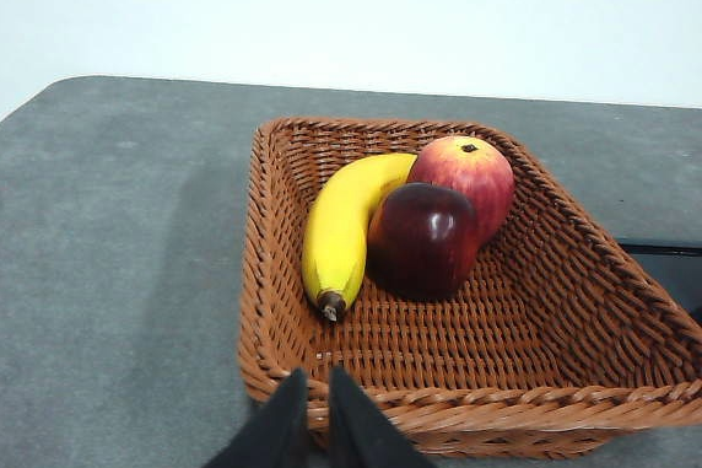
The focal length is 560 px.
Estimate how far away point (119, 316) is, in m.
0.325
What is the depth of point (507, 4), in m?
0.679
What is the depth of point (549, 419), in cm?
19.8
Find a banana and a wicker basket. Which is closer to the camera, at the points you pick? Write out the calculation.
Banana: pixel (351, 194), depth ~ 35.4 cm
Wicker basket: pixel (561, 353), depth ~ 29.3 cm
Depths: 29.3 < 35.4
Answer: wicker basket
